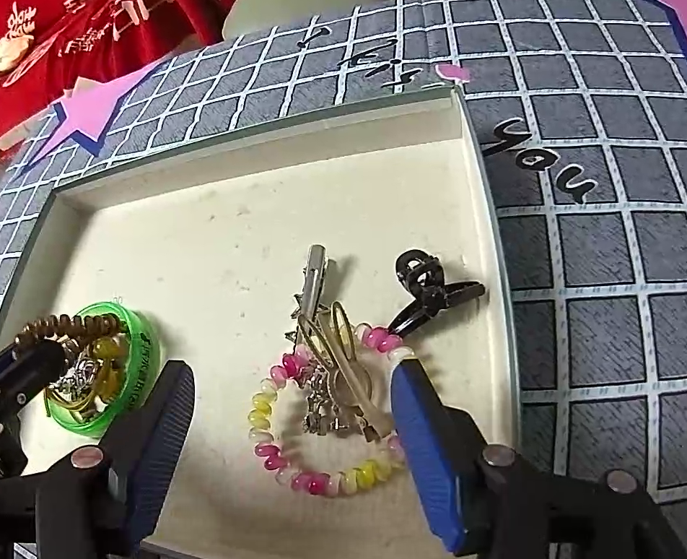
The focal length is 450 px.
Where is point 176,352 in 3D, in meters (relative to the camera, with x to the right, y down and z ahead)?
(-0.084, 0.037, 0.212)

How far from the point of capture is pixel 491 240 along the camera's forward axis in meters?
0.16

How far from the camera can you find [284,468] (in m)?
0.17

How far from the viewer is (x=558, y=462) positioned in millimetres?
143

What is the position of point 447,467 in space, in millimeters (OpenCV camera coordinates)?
(21, 37, 80)

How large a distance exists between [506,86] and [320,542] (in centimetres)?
25.7

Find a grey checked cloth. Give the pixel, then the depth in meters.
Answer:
(664,272), 0.162 meters

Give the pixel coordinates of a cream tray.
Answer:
[483,214]

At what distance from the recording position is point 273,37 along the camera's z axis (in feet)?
1.15

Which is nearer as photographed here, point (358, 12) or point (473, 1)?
point (473, 1)

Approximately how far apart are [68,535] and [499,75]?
29.2cm

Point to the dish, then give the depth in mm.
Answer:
(141,362), 202 mm

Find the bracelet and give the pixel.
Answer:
[72,326]

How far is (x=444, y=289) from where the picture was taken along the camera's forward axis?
177mm

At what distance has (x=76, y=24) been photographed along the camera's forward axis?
35.71 inches

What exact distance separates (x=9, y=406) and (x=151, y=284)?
117 millimetres

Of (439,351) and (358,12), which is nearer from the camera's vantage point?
(439,351)

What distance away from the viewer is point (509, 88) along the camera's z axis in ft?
0.78

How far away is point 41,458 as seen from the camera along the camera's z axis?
0.20m

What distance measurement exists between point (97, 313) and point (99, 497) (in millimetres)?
184

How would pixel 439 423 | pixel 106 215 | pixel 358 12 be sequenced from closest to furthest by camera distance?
pixel 439 423, pixel 106 215, pixel 358 12
